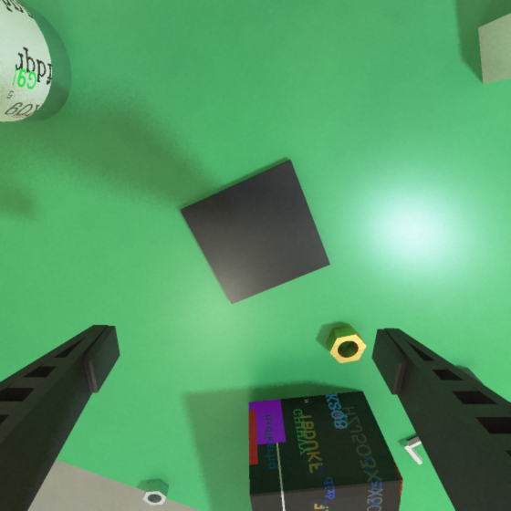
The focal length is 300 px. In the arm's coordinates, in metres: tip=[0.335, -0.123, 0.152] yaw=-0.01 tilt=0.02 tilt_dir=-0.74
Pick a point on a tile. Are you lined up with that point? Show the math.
Tile: pixel (257, 233)
Going straight down, the gripper lands at: (246, 254)
Gap right in the image: about 0.006 m
Gap up in the image: about 0.013 m
Image right, in the arm's axes = (cos(yaw), sin(yaw)) = (cos(-0.01), sin(-0.01)) = (1.000, -0.010)
Image up, in the arm's axes = (-sin(yaw), cos(yaw)) = (0.010, 1.000)
Move = gap right * image right + gap up * image up = 0.006 * (1.000, -0.010) + 0.013 * (0.010, 1.000) = (0.006, 0.013) m
New position = tip + move = (0.335, -0.123) + (0.006, 0.013) = (0.341, -0.110) m
Distance to move = sqrt(0.006^2 + 0.013^2) = 0.014 m
Lined up (within 0.02 m)? 0.014 < 0.02, so yes
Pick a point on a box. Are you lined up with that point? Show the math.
Box: pixel (320, 456)
Going straight down, the gripper lands at: (246, 254)
Gap right in the image: about 0.042 m
Gap up in the image: about -0.105 m
Image right, in the arm's axes = (cos(yaw), sin(yaw)) = (cos(-0.01), sin(-0.01)) = (1.000, -0.010)
Image up, in the arm's axes = (-sin(yaw), cos(yaw)) = (0.010, 1.000)
Move = gap right * image right + gap up * image up = 0.042 * (1.000, -0.010) + (-0.105) * (0.010, 1.000) = (0.041, -0.105) m
New position = tip + move = (0.335, -0.123) + (0.041, -0.105) = (0.376, -0.228) m
Distance to move = sqrt(0.041^2 + (-0.105)^2) = 0.113 m
Lined up (within 0.02 m)? 0.113 >= 0.02, so no
